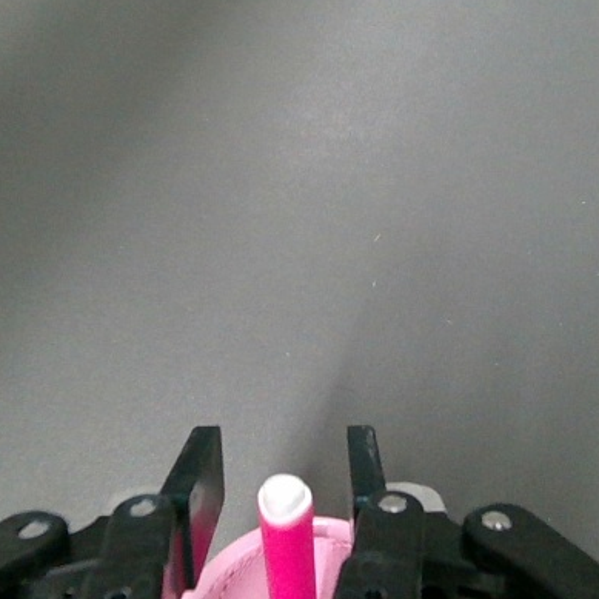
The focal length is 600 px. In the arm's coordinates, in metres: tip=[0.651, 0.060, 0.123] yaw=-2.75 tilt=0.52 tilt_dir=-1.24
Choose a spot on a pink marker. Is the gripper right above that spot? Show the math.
Pink marker: at (285, 552)
Spot straight below the gripper: (284, 486)
Gap right in the image: about 0.001 m
Gap up in the image: about -0.017 m
Image right, in the arm's axes = (cos(yaw), sin(yaw)) = (cos(-2.75), sin(-2.75)) = (-0.924, -0.382)
Image up, in the arm's axes = (-sin(yaw), cos(yaw)) = (0.382, -0.924)
Move = gap right * image right + gap up * image up = 0.001 * (-0.924, -0.382) + (-0.017) * (0.382, -0.924) = (-0.007, 0.015) m
Goal = tip + move = (0.651, 0.060) + (-0.007, 0.015) = (0.644, 0.075) m
Length of the move = sqrt((-0.007)^2 + 0.015^2) = 0.017 m
Lined up (within 0.02 m)? 0.017 < 0.02, so yes
